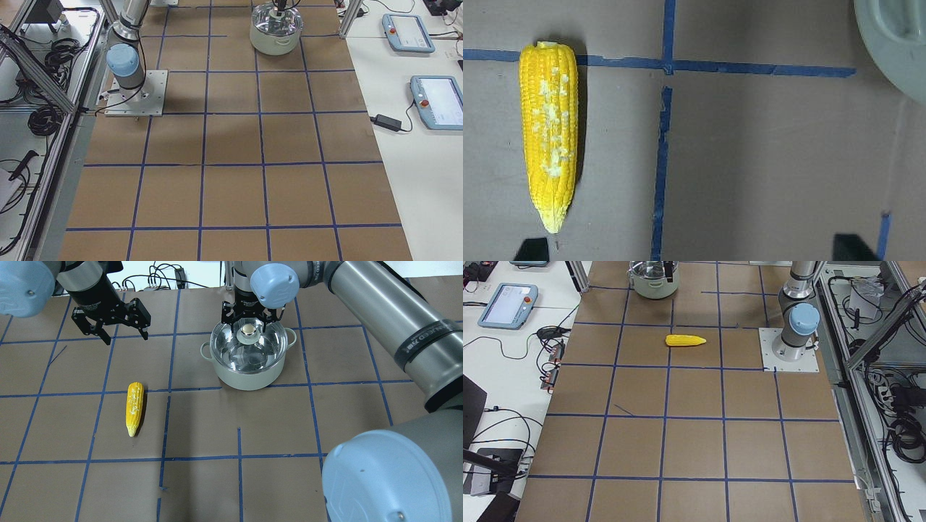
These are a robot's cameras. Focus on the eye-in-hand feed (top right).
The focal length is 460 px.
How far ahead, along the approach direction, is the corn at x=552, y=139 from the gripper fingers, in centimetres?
approximately 24 centimetres
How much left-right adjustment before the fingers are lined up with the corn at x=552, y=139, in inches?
left: 4 inches
